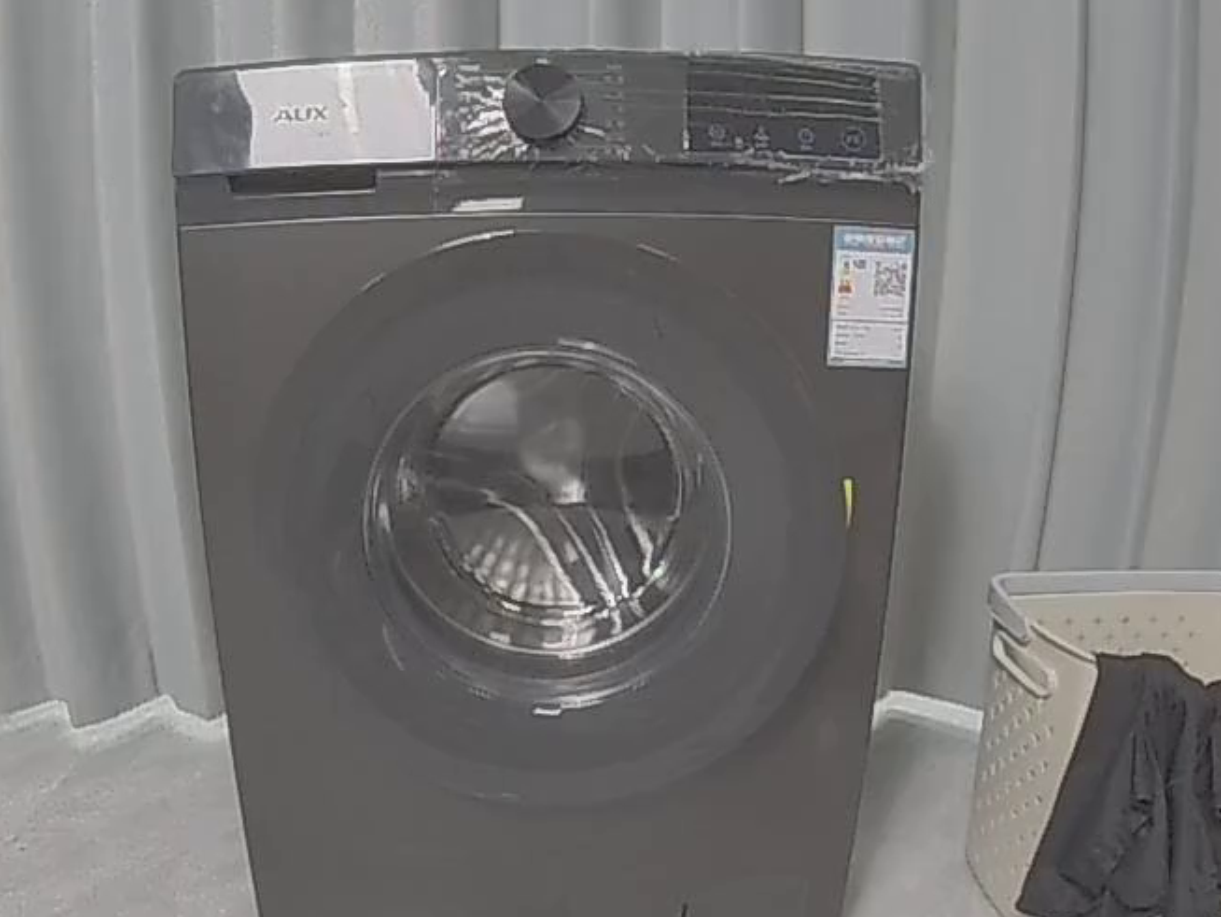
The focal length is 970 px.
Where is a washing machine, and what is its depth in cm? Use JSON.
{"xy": [540, 337], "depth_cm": 73.8}
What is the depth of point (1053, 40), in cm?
110.7
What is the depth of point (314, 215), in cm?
71.5
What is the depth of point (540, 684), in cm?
82.6
